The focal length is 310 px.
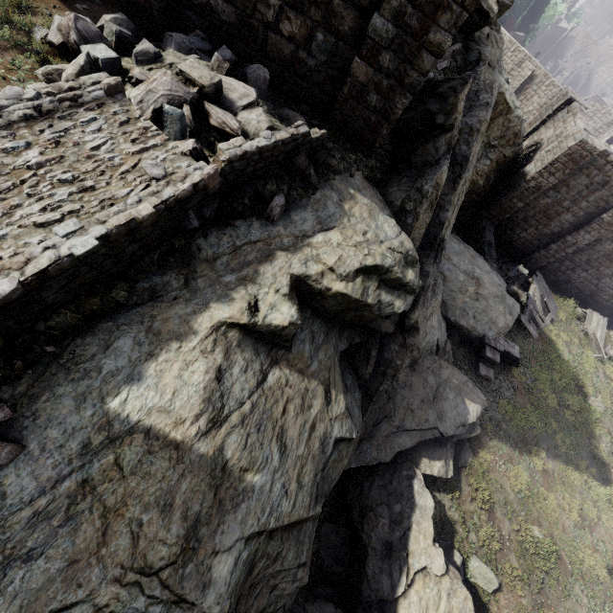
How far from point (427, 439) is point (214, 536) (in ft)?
27.9

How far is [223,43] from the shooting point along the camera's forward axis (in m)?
6.30

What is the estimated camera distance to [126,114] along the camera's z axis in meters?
4.04

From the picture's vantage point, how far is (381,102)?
20.4 ft

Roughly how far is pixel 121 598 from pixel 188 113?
574 cm

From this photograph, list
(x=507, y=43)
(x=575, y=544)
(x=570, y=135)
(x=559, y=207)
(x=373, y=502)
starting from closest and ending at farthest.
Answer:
(x=373, y=502) < (x=575, y=544) < (x=570, y=135) < (x=559, y=207) < (x=507, y=43)

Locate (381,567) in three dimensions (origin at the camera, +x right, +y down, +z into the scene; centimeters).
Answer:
(187, 648, 761)

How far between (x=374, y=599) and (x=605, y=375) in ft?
73.4

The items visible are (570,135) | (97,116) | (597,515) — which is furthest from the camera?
(570,135)

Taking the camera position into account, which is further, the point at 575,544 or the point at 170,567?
the point at 575,544

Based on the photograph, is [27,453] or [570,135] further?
[570,135]

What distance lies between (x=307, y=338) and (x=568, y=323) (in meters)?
24.2

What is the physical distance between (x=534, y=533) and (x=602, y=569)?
138 inches

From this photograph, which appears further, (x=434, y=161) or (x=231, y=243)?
(x=434, y=161)

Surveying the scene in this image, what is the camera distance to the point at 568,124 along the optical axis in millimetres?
17234

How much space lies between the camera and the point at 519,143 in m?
16.6

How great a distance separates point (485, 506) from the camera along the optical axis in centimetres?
1134

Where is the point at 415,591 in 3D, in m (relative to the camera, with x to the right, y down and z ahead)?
(2.65, 6.94, 7.47)

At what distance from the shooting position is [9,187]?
314 centimetres

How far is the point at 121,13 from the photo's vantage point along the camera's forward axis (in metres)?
5.23

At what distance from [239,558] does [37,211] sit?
4424 mm

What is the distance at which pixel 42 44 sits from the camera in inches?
189

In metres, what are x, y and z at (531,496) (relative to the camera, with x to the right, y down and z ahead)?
(9.29, 7.86, 12.67)
